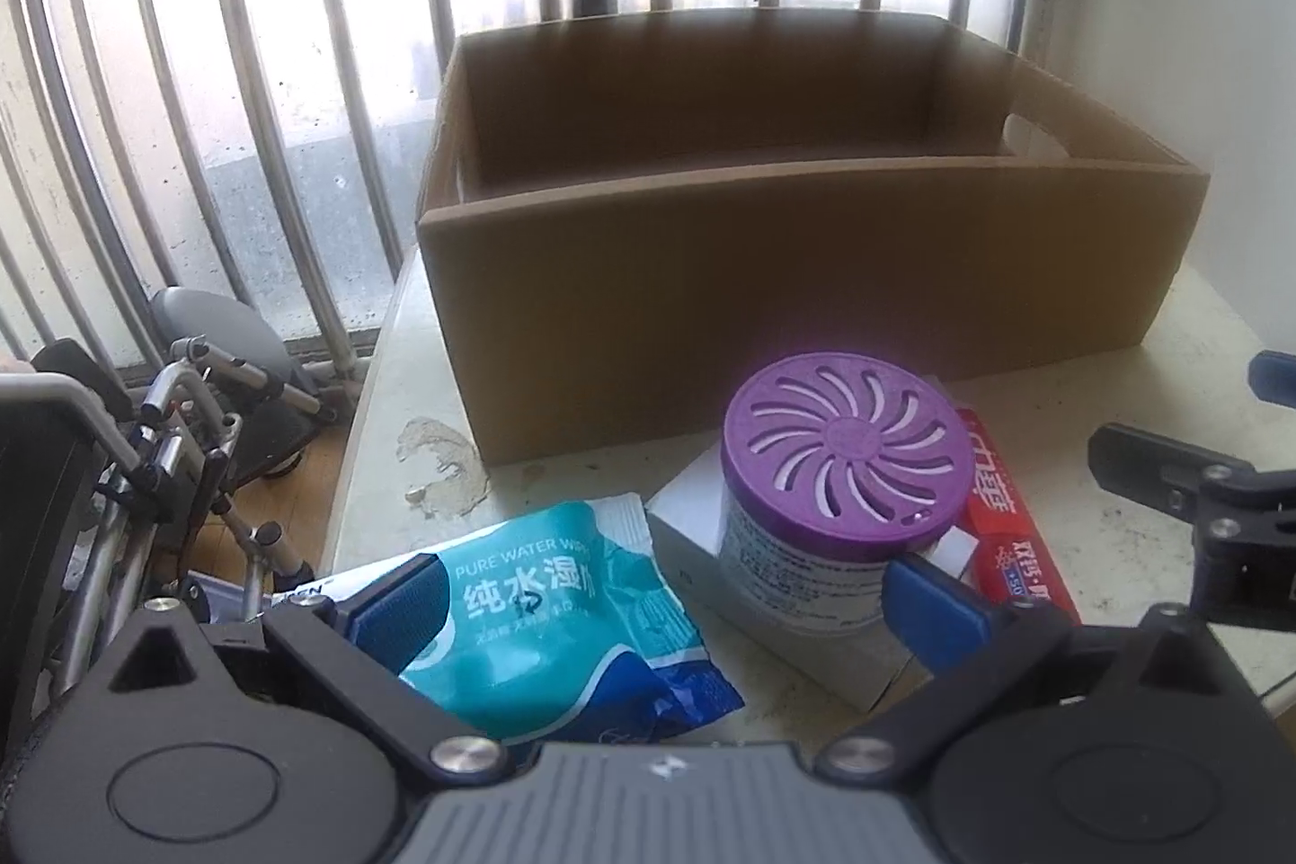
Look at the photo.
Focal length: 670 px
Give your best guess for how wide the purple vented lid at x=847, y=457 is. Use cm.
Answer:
about 8.5 centimeters
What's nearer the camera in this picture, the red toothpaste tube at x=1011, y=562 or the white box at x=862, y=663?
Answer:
the white box
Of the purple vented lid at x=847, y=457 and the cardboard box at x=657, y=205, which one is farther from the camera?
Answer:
the cardboard box
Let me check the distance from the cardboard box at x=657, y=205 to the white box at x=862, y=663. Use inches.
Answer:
about 7.6 inches
